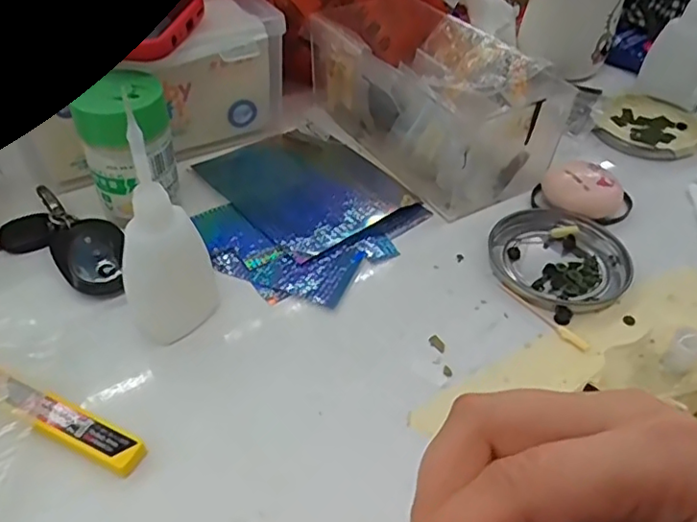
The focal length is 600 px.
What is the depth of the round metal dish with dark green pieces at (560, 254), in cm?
35.2
